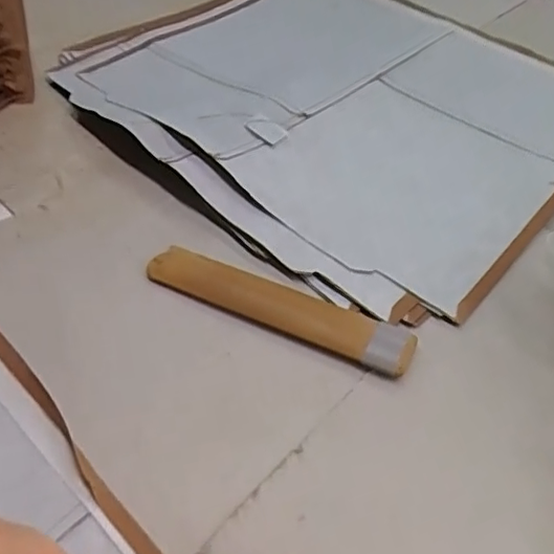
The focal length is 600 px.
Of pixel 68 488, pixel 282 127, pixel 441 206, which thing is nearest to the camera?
pixel 68 488

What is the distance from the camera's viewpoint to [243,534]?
28.1 cm

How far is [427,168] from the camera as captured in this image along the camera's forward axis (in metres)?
0.429

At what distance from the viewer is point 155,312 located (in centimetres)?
37.3

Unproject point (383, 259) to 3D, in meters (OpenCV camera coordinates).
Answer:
(0.068, -0.011, 0.382)

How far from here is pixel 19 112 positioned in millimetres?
532

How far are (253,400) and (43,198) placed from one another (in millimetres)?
227

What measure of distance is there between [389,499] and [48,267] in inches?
9.93

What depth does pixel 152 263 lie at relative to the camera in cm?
39.0

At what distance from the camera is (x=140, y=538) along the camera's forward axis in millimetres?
281

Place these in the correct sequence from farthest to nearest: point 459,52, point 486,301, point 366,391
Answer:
point 459,52, point 486,301, point 366,391

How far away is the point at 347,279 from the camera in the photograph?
37.6 centimetres

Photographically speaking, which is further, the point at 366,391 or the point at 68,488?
the point at 366,391

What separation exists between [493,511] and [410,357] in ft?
0.290

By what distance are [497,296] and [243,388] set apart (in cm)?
16.5

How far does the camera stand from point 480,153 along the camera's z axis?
0.446 m

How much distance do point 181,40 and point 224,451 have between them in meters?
0.454

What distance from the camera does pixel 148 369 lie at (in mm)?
348

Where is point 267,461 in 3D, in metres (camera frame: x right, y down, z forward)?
(-0.004, 0.091, 0.304)

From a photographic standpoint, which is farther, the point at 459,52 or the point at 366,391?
the point at 459,52

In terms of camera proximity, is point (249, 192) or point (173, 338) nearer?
point (173, 338)

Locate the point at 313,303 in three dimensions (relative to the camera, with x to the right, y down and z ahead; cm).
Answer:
(2.2, 1.6, 36.7)

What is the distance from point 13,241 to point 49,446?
0.160 meters
